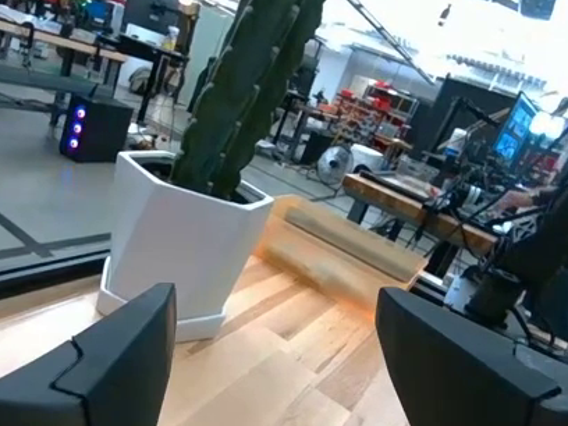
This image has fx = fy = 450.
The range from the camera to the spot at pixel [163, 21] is 4.0 metres.
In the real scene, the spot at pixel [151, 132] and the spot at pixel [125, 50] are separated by 1.0 metres, point to point.
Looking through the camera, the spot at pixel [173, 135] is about 4.4 metres away.
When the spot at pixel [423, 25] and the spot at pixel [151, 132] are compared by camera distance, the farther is the spot at pixel [423, 25].
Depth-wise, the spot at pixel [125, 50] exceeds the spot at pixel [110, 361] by 3.4 metres.
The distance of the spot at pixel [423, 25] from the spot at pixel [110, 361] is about 5.5 metres.
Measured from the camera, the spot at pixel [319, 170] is 4.7 metres away.
